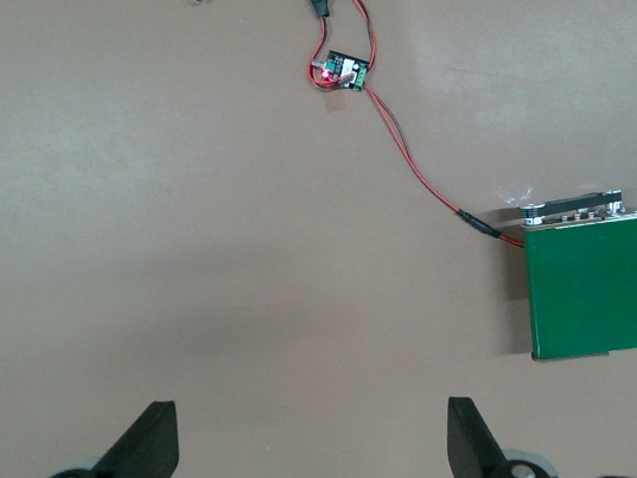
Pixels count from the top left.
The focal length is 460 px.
Camera-to-pixel (x=62, y=52) range?
A) 116 cm
B) 28 cm
C) 14 cm
D) 57 cm
D
What's the distance from my viewpoint to pixel (x=69, y=390)?
A) 65 cm
B) 37 cm
A
Depth to pixel (x=82, y=381), please.
A) 121 cm
B) 64 cm
B
Tell me the distance between the camera and pixel (x=419, y=337).
A) 13 cm
B) 59 cm
C) 22 cm
D) 36 cm
B
Distance between pixel (x=62, y=52) and pixel (x=69, y=390) please
A) 44 cm
B) 26 cm
C) 15 cm
A
Would pixel (x=547, y=380) be more than 23 cm from the camera in this shot?
A) No
B) Yes
B
What's the distance from my viewpoint to pixel (x=622, y=409)?
A) 37 cm
B) 58 cm
C) 89 cm
D) 136 cm
B
